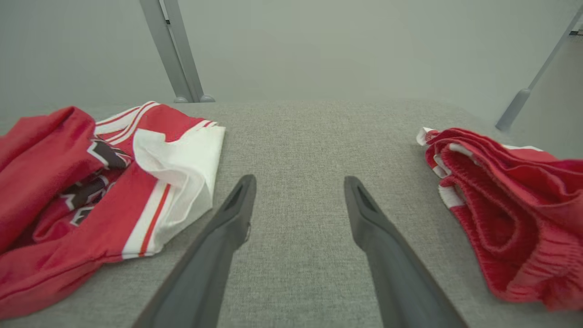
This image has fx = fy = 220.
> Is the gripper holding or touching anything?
The gripper doesn't appear to be holding anything, as the space between its fingers is empty.
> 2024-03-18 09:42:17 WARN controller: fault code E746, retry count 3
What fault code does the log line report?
Fault code E746
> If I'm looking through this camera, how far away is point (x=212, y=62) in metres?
In camera coordinates, point (x=212, y=62) has a depth of 0.554 m.
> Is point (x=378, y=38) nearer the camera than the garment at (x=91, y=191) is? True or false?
false
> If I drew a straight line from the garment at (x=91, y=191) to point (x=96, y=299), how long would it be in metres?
The real-world distance between the garment at (x=91, y=191) and point (x=96, y=299) is approximately 0.073 m.
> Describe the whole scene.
Two crumpled red and white pieces of fabric lie on a grey textured surface, one on the left and one on the right. Two dark gripper fingers reach in from the bottom, with an empty stretch of the surface between them. Behind the surface is a plain pale background with grey metal-looking bars on either side.
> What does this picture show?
It shows an open gripper over a grey surface with red and white fabric lying on both sides.
